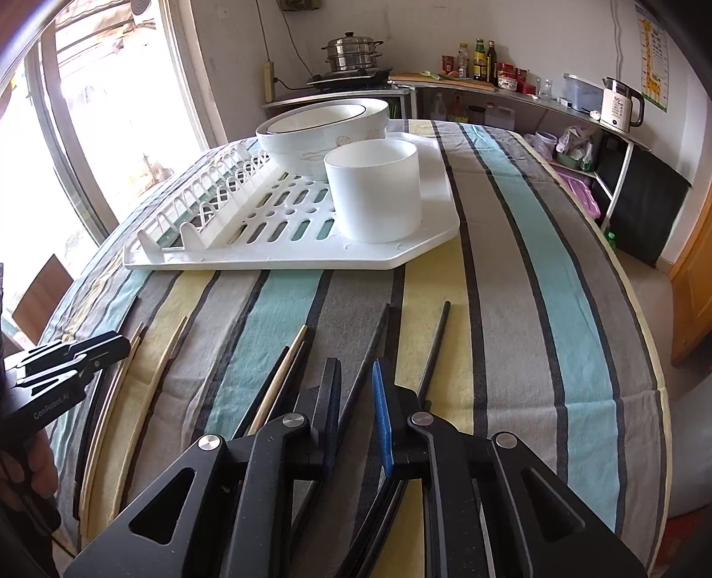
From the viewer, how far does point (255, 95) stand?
986 mm

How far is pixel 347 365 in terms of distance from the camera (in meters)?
0.150

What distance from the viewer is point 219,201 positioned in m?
0.276

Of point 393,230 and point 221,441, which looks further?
point 393,230

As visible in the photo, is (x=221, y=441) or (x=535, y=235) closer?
(x=221, y=441)

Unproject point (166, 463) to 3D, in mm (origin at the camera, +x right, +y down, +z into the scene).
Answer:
(-114, 100, 114)

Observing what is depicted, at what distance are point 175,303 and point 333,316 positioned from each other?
144 millimetres

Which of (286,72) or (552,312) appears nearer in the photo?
(552,312)

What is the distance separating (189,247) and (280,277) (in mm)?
112

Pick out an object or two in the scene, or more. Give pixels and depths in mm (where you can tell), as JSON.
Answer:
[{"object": "white dish rack", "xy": [423, 249], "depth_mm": 177}, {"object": "black chopstick", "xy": [372, 351]}, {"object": "white cylindrical holder", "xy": [374, 191], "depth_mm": 163}]

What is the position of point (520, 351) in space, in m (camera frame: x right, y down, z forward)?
(0.098, 0.031, 0.139)

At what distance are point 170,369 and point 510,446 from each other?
200 millimetres

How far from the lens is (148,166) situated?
254.5 cm

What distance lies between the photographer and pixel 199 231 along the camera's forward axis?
21.9cm

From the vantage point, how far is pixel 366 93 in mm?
882

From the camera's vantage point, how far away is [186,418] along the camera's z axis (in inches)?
5.29

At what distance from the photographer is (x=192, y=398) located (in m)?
0.143

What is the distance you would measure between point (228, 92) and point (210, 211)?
1054 millimetres
